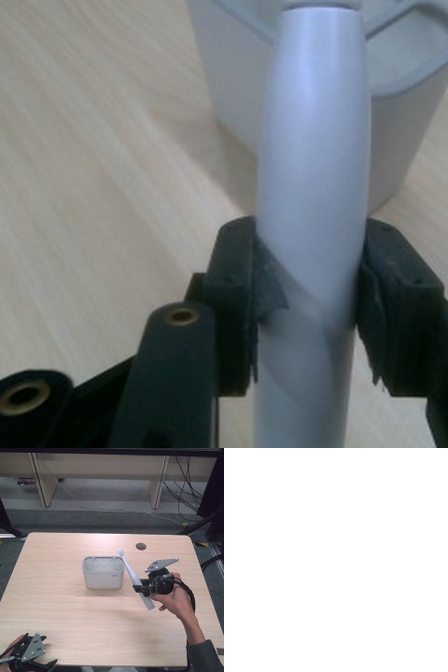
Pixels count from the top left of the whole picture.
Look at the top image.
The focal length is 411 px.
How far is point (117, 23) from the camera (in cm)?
36.7
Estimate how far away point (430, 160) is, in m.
0.284
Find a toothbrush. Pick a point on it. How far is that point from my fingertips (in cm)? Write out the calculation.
Where the fingertips would meet: pixel (299, 245), depth ≈ 11.2 cm
Toothbrush: pixel (311, 185), depth ≈ 8.3 cm
Ahead = object depth - fingertip depth = 8.3 - 11.2 = -2.9 cm
Right of the fingertips ≈ 0.0 cm
Down from the fingertips ≈ -1.4 cm
Distance = sqrt(ahead^2 + right^2 + down^2) = sqrt((-2.9)^2 + 0.0^2 + (-1.4)^2) = 3.2 cm
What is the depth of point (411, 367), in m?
0.076
